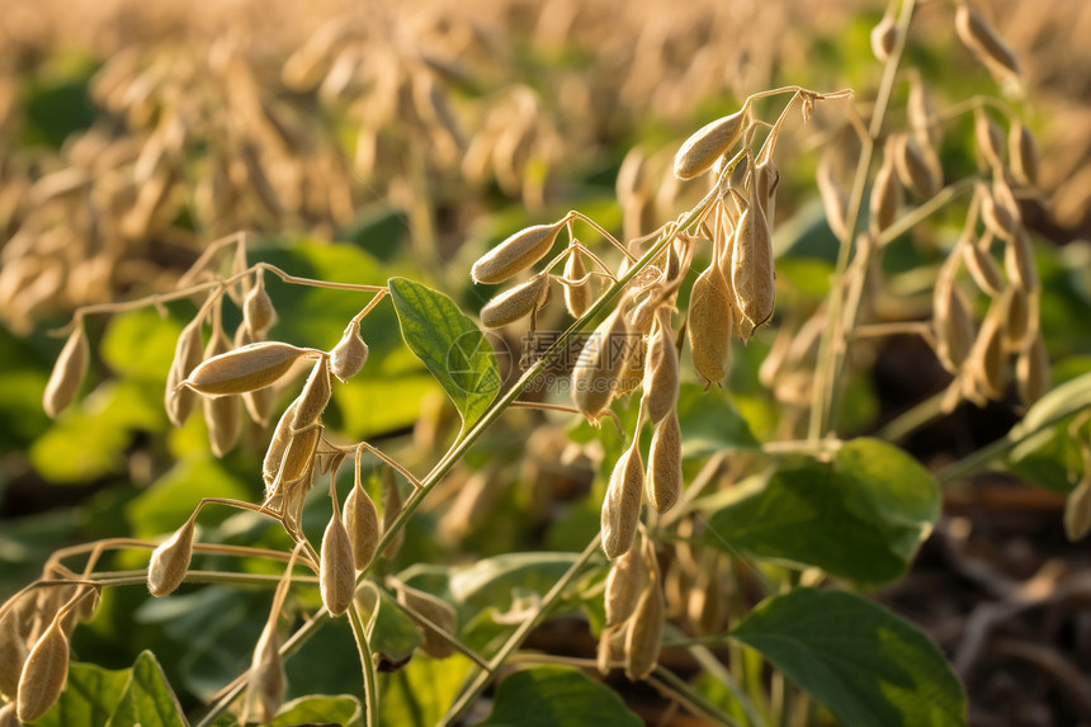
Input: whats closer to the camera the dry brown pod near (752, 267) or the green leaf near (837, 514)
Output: dry brown pod
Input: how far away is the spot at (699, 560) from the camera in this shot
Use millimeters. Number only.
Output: 689
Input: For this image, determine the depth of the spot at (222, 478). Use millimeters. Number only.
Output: 819
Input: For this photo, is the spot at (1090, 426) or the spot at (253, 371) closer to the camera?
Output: spot at (253, 371)
